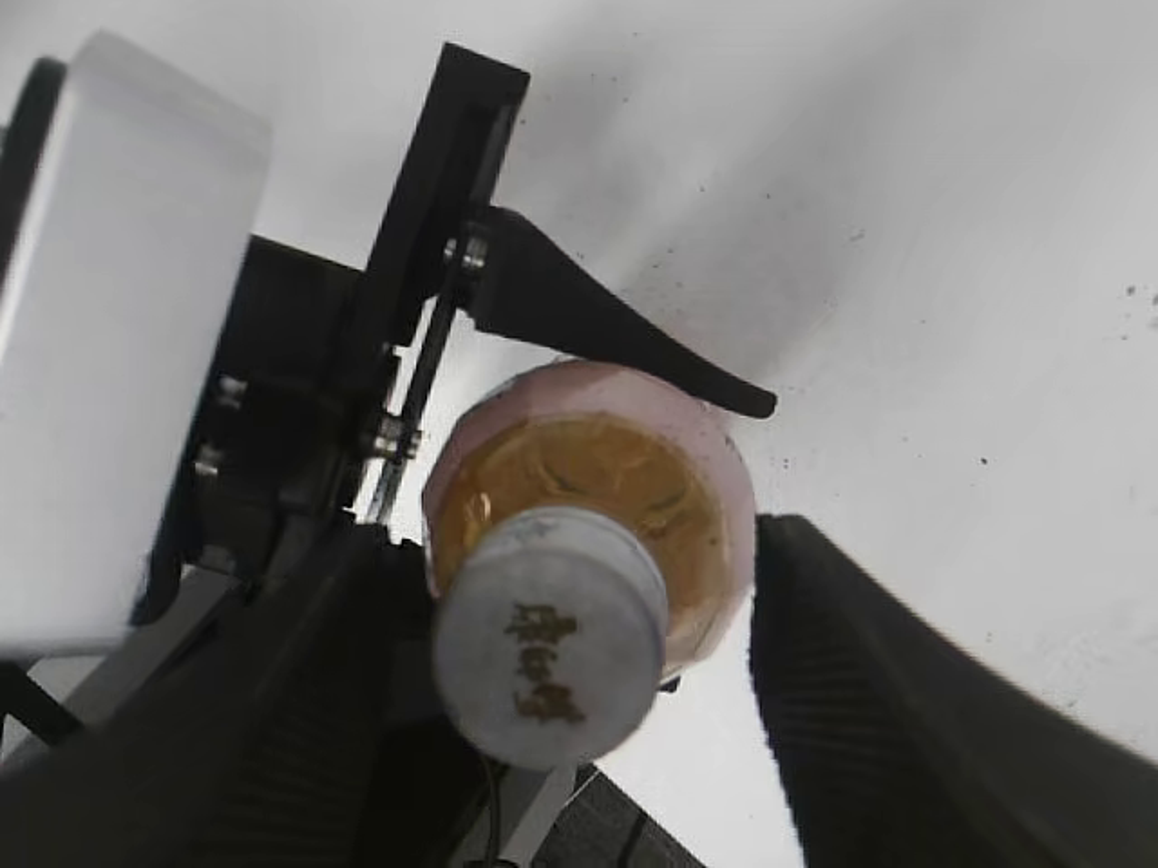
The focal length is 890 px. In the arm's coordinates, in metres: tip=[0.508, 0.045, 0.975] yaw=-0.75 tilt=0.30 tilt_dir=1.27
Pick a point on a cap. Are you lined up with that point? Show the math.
Cap: at (547, 660)
Where the gripper would land: (574, 586)
Offset right in the picture ≈ -0.003 m
Offset up in the picture ≈ -0.006 m
Picture right, in the arm's axes = (cos(yaw), sin(yaw)) = (cos(-0.75), sin(-0.75)) = (0.732, -0.682)
Picture up, in the arm's axes = (-sin(yaw), cos(yaw)) = (0.682, 0.732)
Move = offset right · picture right + offset up · picture up = -0.003 · (0.732, -0.682) + (-0.006) · (0.682, 0.732) = (-0.006, -0.002) m
Goal = tip + move = (0.508, 0.045) + (-0.006, -0.002) = (0.502, 0.043) m
Length of the move = √((-0.006)² + (-0.002)²) = 0.006 m
Lined up (within 0.02 m)? 0.006 < 0.02, so yes
